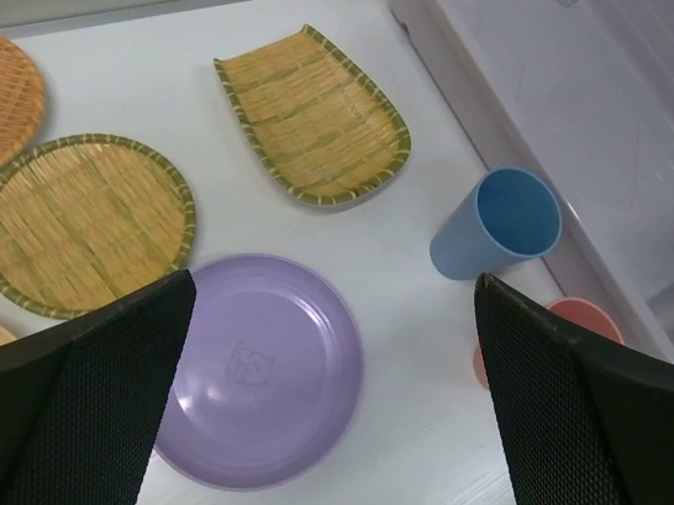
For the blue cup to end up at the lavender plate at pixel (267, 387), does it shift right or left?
left

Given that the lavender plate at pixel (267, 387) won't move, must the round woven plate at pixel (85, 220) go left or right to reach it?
right

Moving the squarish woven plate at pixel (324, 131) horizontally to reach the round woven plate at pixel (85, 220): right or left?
left

